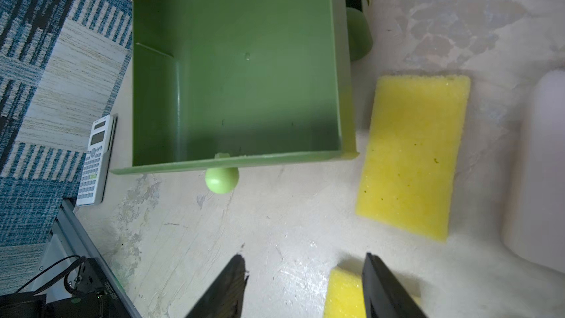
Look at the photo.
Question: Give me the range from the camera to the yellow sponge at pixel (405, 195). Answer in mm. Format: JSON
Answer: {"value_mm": 173}

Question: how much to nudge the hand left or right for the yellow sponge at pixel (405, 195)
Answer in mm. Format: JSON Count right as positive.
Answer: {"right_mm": 76}

